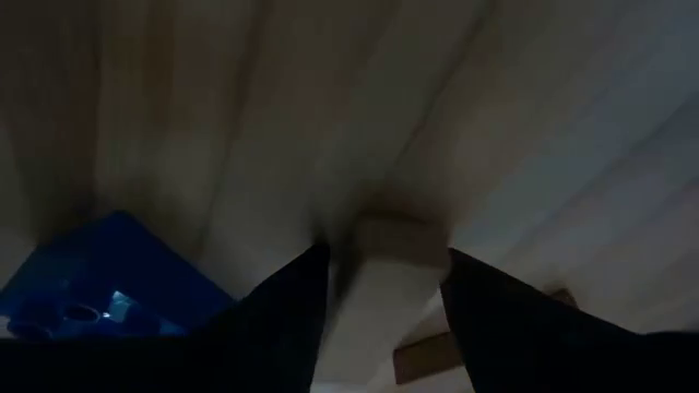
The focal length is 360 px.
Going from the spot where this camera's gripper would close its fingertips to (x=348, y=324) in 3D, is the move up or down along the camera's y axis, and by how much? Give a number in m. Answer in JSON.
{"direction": "down", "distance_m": 0.018}

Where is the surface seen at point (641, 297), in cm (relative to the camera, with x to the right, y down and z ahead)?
(11.0, 3.8, 13.3)

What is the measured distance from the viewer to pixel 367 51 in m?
0.066

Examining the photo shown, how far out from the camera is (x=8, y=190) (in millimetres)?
81

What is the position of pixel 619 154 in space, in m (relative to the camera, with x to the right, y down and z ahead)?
(0.066, -0.011, 0.086)

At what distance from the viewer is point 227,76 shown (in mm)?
67

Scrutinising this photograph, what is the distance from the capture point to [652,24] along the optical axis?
6.6cm

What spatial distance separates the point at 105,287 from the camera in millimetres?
83

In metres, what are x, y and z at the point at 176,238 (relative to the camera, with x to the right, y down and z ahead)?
(-0.048, 0.011, 0.096)

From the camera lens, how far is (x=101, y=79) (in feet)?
0.216

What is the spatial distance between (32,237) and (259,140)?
0.069m

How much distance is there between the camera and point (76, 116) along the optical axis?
7.1 centimetres

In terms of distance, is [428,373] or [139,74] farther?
[428,373]

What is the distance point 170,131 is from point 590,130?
9.3 cm

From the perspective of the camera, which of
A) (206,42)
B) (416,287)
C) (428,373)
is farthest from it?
(428,373)

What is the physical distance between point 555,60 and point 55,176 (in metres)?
0.110

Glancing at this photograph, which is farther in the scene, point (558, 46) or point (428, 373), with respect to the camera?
point (428, 373)

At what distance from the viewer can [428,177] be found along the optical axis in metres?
0.087

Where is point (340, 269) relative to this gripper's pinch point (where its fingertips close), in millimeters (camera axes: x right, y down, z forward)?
(-14, 2, -8)

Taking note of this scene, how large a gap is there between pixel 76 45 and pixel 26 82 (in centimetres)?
1.4

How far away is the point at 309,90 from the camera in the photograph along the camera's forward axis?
0.070 meters

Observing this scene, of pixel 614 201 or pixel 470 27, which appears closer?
pixel 470 27

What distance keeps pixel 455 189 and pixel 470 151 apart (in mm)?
12

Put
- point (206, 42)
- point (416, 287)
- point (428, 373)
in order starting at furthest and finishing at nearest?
point (428, 373) > point (416, 287) > point (206, 42)

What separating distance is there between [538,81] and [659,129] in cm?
3.6

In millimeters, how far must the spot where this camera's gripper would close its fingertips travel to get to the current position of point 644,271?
92

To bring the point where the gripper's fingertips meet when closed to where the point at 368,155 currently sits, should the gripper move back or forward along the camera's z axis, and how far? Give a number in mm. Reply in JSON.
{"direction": "back", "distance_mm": 28}
